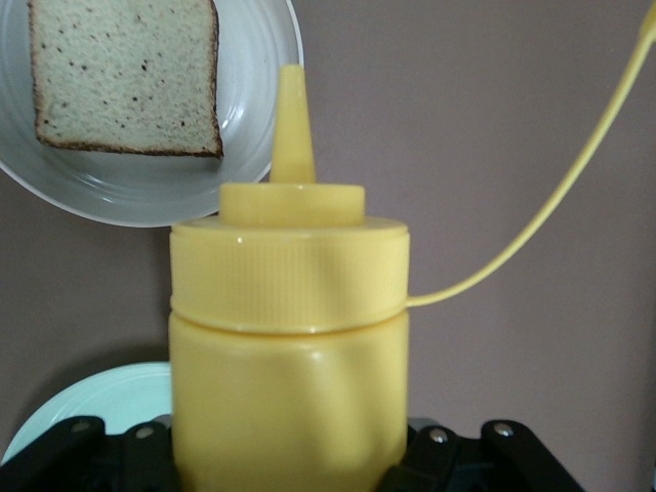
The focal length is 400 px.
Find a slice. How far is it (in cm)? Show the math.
Position in the image: (124, 69)
Edge pixels: (33, 78), (215, 78)
Apparent size = 215 - 33 = 182 px
Real size ~ 10.3 cm
Distance from the camera = focal length * real size / apparent size = 400 * 10.3 / 182 = 22.6 cm
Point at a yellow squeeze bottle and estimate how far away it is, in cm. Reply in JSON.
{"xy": [290, 297], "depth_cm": 7.1}
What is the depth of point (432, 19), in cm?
29.0
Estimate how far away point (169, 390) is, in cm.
28.3
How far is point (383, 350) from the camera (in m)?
0.090
